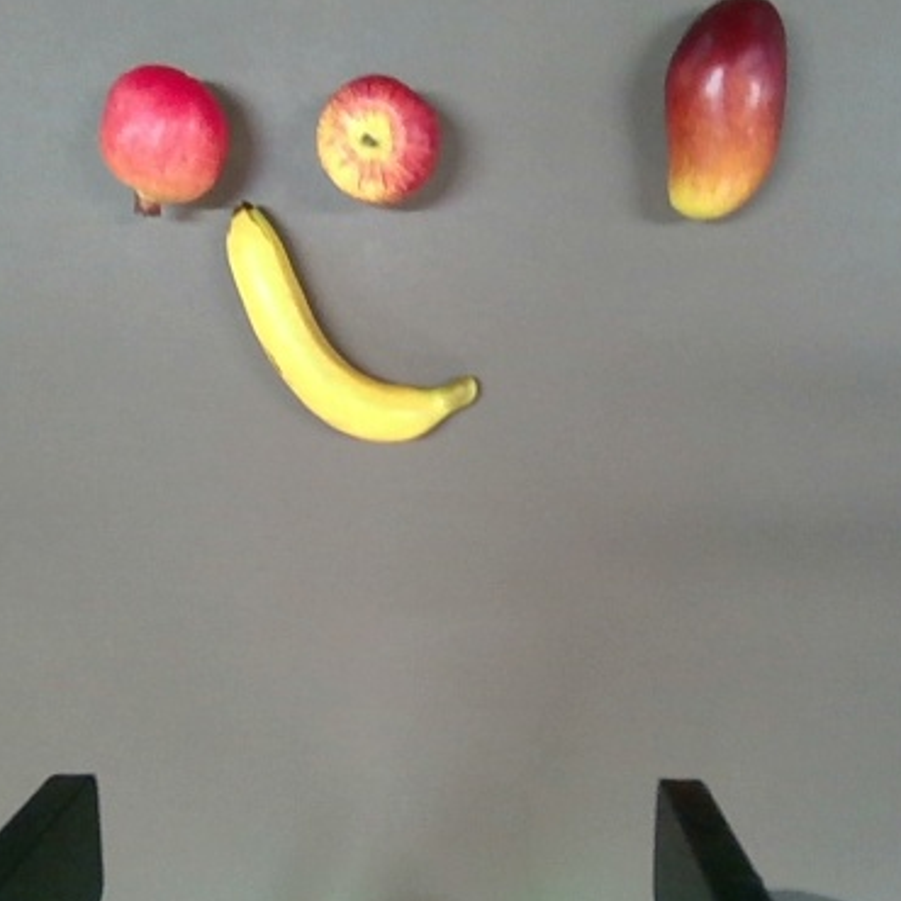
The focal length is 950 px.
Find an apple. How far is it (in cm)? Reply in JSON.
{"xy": [378, 140], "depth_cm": 53.7}
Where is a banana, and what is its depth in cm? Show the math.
Pixel: (327, 349)
Opposite edges: (230, 266), (434, 428)
Size in pixels = sqrt((434 - 230)^2 + (428 - 266)^2) = 260 px
Physical size: about 16.6 cm
Distance = focal length * physical size / size in pixels = 950 * 16.6 / 260 = 60.7 cm
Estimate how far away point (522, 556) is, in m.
0.65
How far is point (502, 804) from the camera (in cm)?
70.2
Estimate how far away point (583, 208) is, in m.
0.59
